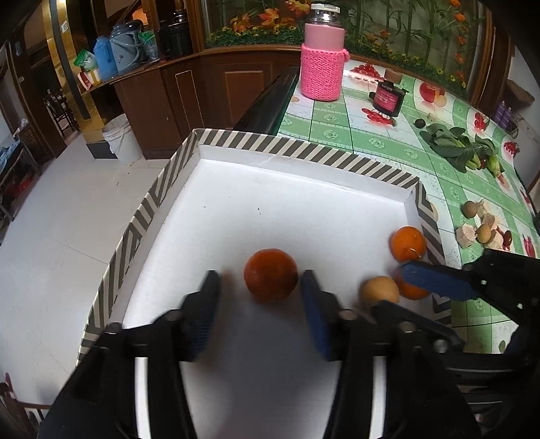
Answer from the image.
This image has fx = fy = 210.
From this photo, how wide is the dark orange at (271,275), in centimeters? About 3.2 centimeters
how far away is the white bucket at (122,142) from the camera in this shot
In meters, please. About 1.271 meters
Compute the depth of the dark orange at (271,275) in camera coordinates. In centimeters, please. About 11.1 centimeters
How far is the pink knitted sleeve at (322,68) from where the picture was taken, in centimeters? About 26.0 centimeters
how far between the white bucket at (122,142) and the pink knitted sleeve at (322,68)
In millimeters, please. About 1593 millimeters
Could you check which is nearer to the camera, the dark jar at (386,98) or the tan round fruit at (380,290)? The tan round fruit
